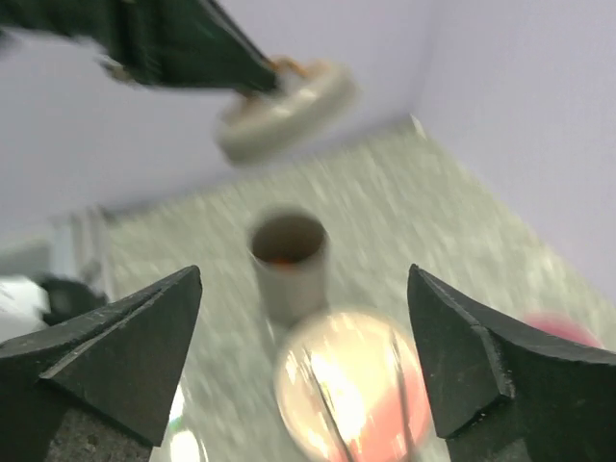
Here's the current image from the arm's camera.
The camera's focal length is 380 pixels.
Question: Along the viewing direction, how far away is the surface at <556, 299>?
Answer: 0.602 metres

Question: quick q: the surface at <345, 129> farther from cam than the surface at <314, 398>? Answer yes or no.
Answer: yes

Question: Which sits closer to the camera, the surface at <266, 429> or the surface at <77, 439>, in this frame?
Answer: the surface at <77, 439>

